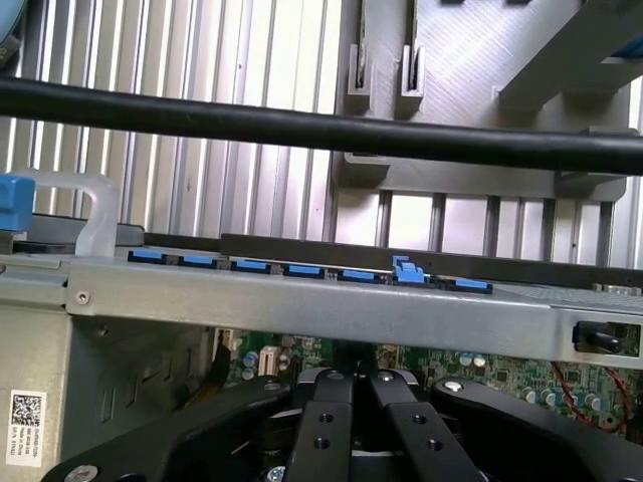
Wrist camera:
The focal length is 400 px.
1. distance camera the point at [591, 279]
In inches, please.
I'd say 10.4 in.
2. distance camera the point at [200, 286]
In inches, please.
I'd say 5.0 in.
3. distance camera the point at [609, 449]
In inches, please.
I'd say 3.0 in.
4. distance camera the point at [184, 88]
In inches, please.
I'd say 12.1 in.
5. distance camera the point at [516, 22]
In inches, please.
I'd say 11.3 in.
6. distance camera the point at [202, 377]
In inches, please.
I'd say 10.4 in.
